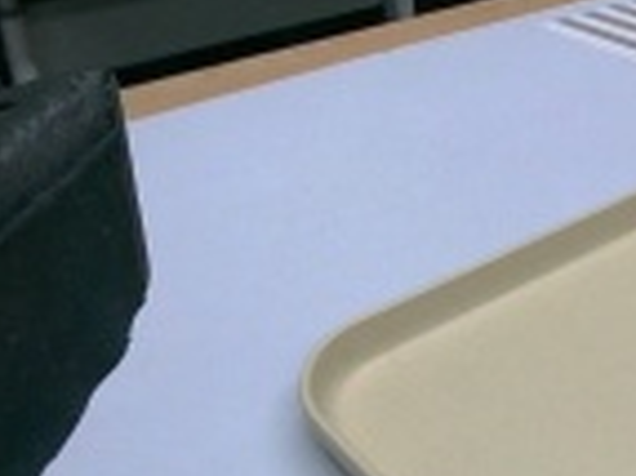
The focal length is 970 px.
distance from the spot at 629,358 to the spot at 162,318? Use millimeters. 159 millimeters
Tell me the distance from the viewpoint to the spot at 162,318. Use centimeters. 35.5 centimeters
